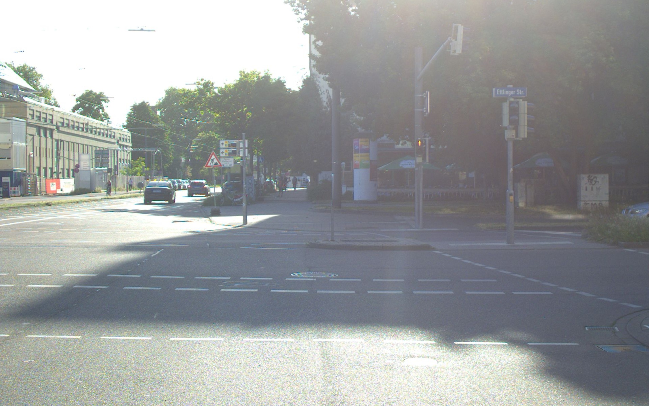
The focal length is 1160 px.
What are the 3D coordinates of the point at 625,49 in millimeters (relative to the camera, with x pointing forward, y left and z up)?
(42034, -11013, 5395)

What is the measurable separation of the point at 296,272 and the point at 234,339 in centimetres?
777

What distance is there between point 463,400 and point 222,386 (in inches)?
71.7

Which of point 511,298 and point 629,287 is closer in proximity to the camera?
point 511,298

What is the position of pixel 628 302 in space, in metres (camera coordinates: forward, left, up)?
(15.38, -4.06, -1.37)

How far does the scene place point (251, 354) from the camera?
10.6 m

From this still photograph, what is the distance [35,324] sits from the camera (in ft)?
40.7

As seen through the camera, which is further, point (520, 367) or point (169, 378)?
point (520, 367)

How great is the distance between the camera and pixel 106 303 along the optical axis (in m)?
14.5

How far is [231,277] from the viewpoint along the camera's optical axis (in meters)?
18.4

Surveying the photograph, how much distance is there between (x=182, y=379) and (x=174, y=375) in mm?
190

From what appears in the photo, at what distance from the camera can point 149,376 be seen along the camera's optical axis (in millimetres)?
9415

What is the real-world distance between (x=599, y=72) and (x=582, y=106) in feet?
7.95

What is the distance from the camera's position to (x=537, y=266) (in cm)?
2044

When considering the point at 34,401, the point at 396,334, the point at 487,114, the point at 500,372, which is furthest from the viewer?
the point at 487,114

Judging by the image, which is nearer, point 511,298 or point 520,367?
point 520,367

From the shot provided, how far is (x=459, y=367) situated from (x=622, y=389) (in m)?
1.49

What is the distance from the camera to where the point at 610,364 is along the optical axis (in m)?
10.3

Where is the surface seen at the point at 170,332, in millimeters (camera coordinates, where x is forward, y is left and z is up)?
(11879, 1554, -1357)

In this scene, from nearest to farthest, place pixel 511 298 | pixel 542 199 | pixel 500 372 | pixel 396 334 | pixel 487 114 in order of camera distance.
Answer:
pixel 500 372
pixel 396 334
pixel 511 298
pixel 487 114
pixel 542 199

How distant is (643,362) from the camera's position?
1051 cm

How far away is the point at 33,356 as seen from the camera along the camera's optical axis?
10076 millimetres

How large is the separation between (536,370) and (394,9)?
131 feet
